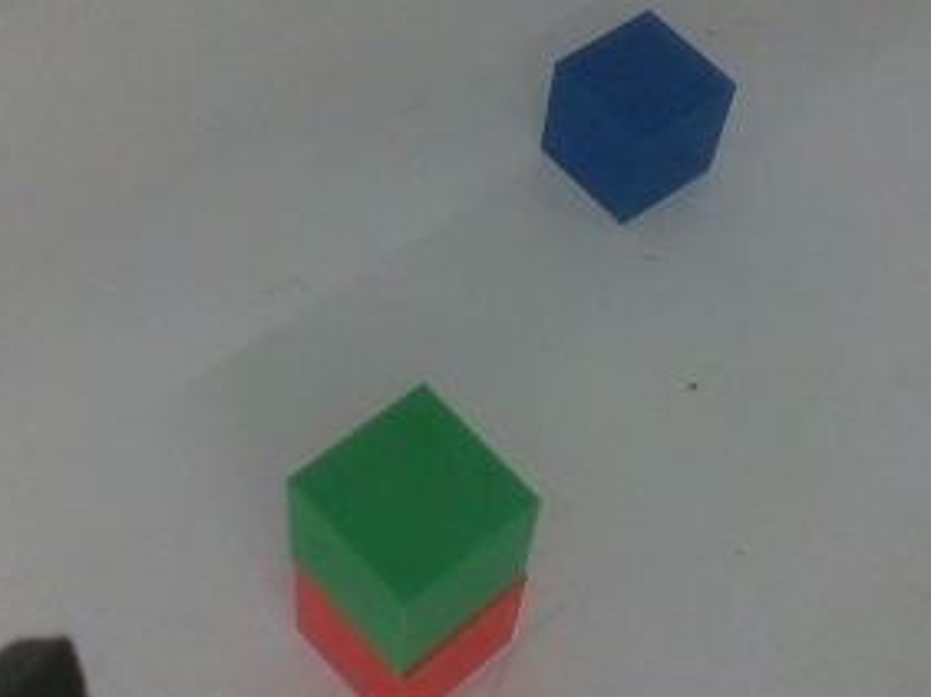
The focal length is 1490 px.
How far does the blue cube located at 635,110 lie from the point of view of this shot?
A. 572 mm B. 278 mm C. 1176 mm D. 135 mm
A.
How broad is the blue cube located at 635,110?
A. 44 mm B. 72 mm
B.
